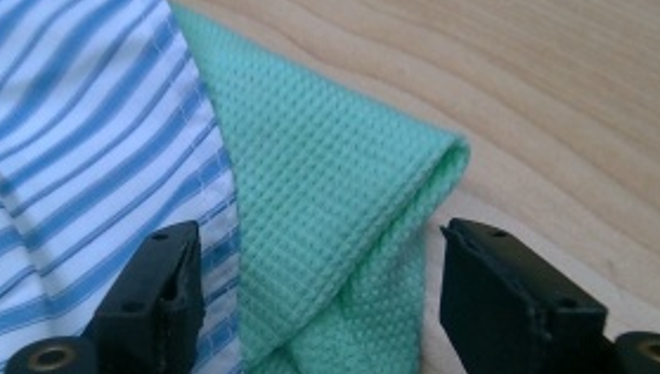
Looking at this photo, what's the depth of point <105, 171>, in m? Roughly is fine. Roughly 0.10 m.
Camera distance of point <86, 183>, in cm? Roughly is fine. Point <86, 183> sits about 10 cm away.
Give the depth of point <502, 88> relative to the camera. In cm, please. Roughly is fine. Approximately 16 cm.
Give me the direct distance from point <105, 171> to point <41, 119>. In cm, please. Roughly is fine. Looks like 2 cm.
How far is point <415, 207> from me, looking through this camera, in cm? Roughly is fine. The depth is 10 cm.
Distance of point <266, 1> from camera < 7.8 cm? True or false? false
